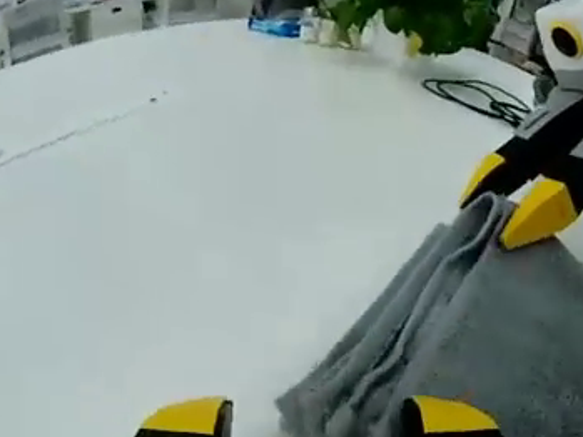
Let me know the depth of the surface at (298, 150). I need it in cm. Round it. Around 33 centimetres.
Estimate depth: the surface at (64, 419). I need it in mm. Approximately 120 millimetres.
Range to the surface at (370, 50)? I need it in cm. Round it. 77 centimetres or so.
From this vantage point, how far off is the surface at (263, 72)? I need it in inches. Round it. I'd estimate 21 inches.
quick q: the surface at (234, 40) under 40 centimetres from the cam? No
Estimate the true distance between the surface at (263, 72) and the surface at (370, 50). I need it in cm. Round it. It comes to 37 centimetres.
